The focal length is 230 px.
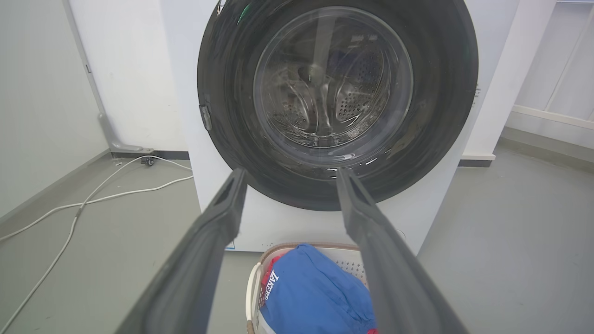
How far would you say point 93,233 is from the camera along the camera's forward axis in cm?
75.2

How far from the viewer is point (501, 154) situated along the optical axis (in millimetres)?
1312

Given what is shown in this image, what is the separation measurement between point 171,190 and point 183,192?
2.43 inches

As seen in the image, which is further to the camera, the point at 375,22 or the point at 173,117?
the point at 173,117

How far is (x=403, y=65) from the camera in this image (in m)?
0.41

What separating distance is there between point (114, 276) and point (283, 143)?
24.31 inches

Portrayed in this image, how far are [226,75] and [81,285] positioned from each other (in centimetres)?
70.6

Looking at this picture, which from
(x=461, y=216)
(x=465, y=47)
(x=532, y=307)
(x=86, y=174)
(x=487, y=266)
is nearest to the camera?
(x=465, y=47)

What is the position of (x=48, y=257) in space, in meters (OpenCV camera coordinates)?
(-0.770, 0.304, 0.655)

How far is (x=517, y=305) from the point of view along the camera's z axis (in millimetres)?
558

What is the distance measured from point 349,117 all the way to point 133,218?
0.84 metres

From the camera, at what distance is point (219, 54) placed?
0.38m

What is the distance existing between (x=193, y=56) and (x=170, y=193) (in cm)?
72.8

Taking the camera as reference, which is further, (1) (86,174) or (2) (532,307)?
(1) (86,174)

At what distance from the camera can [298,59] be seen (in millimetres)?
440

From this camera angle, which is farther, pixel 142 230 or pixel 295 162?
pixel 142 230

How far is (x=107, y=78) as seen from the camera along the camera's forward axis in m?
1.00

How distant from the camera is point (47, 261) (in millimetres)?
642

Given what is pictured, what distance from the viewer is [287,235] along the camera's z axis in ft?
2.05

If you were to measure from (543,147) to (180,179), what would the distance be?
6.551ft

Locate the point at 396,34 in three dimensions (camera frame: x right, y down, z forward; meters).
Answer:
(0.168, -0.212, 0.376)

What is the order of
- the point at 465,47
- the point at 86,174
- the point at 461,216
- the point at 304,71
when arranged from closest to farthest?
the point at 465,47
the point at 304,71
the point at 461,216
the point at 86,174

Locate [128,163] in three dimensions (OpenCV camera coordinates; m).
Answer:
(-0.854, 0.022, 1.137)
